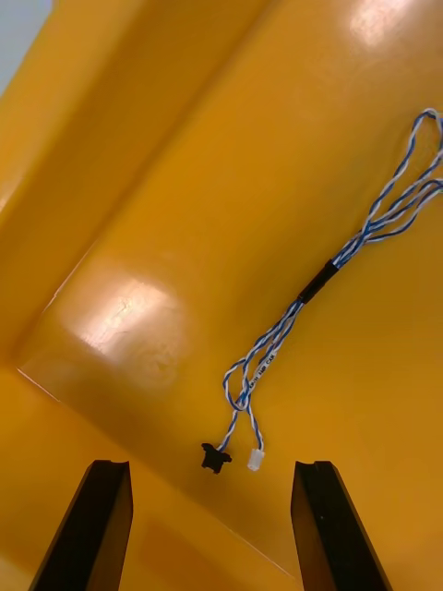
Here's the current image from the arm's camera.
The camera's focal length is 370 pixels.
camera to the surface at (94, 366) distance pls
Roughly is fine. 7 inches, roughly.
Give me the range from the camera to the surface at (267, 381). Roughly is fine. It's 6 inches away.
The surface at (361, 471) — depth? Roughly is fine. Maybe 7 inches.
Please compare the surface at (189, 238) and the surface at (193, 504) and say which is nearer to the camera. That's the surface at (189, 238).
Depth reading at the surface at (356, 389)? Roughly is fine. It's about 6 inches away.
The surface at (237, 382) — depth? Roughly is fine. The surface at (237, 382) sits about 7 inches away.
